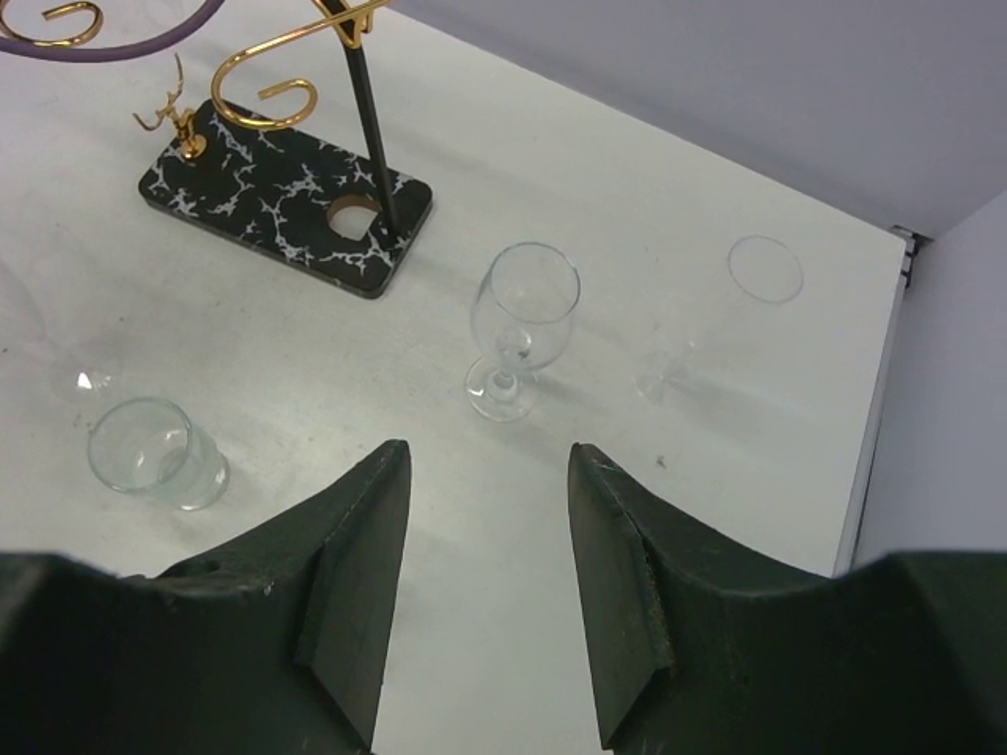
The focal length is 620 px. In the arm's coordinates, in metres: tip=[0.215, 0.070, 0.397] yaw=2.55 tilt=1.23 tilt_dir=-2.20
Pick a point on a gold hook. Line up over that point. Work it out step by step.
Gold hook: pixel (362, 30)
Going straight down, the gripper lands at: (445, 565)
Offset right in the picture ~ -0.068 m
Offset up in the picture ~ 0.304 m
Picture right, in the arm's axes = (cos(yaw), sin(yaw)) = (cos(2.55), sin(2.55)) = (-0.830, 0.558)
Picture up, in the arm's axes = (-sin(yaw), cos(yaw)) = (-0.558, -0.830)
Move = offset right * picture right + offset up * picture up = -0.068 * (-0.830, 0.558) + 0.304 * (-0.558, -0.830) = (-0.113, -0.290) m
Goal = tip + move = (0.215, 0.070) + (-0.113, -0.290) = (0.102, -0.220) m
Length of the move = sqrt((-0.113)**2 + (-0.290)**2) = 0.311 m
Lined up before the move (within 0.02 m)? 0.311 >= 0.02, so no
